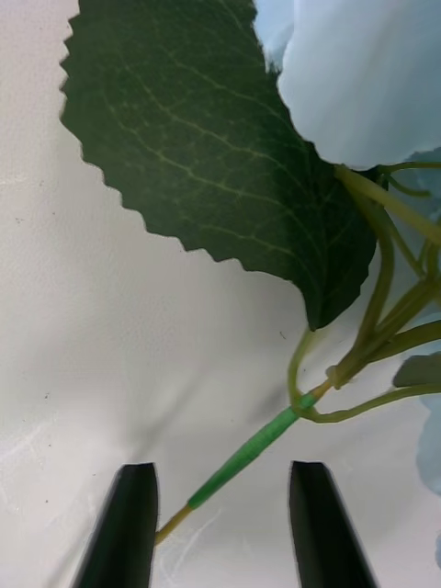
The spot at pixel [257, 408] has a depth from the camera of 11.6 cm.
The thin stem at [243, 457] has a depth from the camera of 11.7 cm.
The big dark leaf at [211, 155] has a depth from the camera of 6.7 cm.
The spot at pixel [39, 545] has a depth from the camera of 11.9 cm.
The spot at pixel [327, 536] has a depth from the camera of 7.0 cm.
The spot at pixel [185, 108] has a depth from the camera of 6.8 cm.
Of the spot at pixel [304, 519] and the spot at pixel [278, 387], the camera is closer to the spot at pixel [304, 519].
The distance from the camera to the spot at pixel [312, 232] comes out to 6.9 cm.
